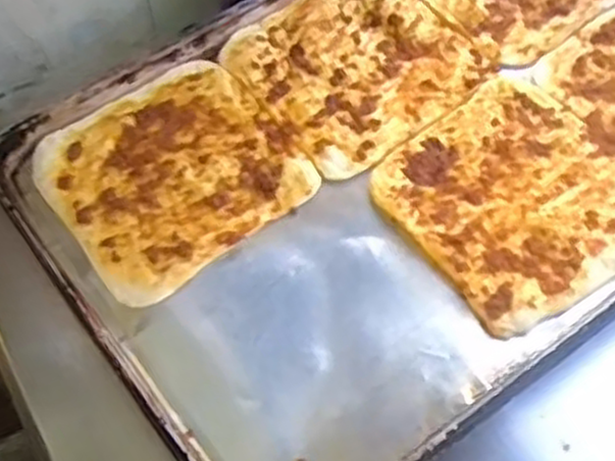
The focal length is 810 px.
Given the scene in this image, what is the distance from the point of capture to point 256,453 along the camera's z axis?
522 millimetres

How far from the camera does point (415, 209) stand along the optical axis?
0.62 m

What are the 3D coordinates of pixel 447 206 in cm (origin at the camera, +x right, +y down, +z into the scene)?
(10.7, -1.8, 61.6)

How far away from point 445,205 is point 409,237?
1.46 inches

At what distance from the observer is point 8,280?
28.61 inches

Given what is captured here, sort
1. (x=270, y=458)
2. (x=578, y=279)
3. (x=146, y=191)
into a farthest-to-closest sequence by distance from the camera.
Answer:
(x=146, y=191), (x=578, y=279), (x=270, y=458)

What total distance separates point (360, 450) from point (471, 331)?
117 millimetres

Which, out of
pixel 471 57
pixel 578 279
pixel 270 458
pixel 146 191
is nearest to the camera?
pixel 270 458

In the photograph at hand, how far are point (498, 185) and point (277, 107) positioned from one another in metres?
0.19

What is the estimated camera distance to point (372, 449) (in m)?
0.52

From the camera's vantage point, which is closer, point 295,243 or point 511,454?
point 511,454

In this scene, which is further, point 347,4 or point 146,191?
point 347,4

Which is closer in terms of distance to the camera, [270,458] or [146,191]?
[270,458]

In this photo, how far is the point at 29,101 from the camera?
2.574 feet

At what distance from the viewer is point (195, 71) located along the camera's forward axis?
2.330ft

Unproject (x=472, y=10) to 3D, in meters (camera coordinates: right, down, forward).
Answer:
(0.151, -0.199, 0.747)

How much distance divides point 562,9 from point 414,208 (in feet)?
0.87

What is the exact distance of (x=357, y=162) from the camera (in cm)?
64.7

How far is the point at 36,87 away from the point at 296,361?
1.313 feet

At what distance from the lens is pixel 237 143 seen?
66.5 cm

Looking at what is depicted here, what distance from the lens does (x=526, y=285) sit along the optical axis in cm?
57.3

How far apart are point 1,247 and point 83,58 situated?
0.635 feet

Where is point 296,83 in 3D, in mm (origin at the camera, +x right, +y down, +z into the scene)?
(-9, -124, 701)
